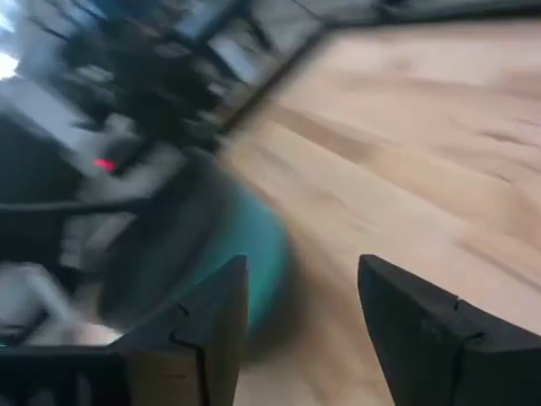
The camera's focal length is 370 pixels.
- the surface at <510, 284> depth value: 23.3 cm
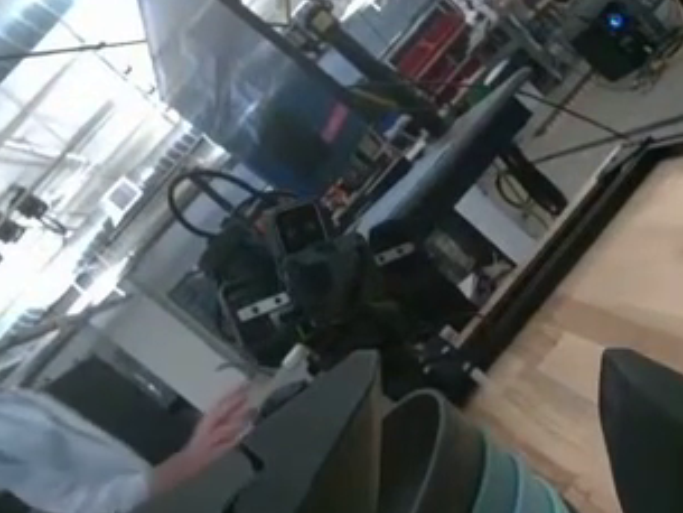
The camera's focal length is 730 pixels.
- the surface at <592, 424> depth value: 50.4 cm
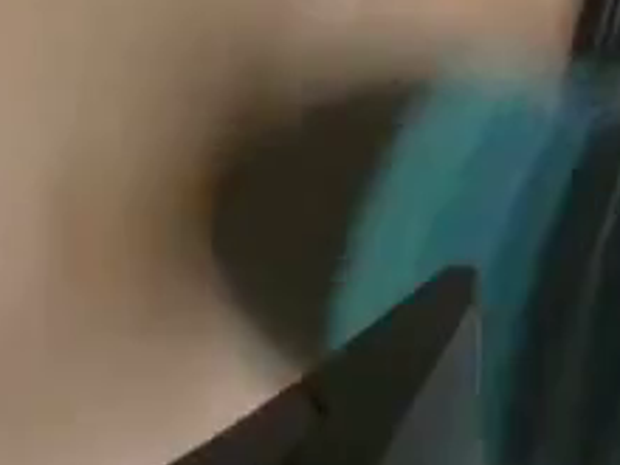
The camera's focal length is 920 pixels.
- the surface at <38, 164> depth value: 27.1 cm
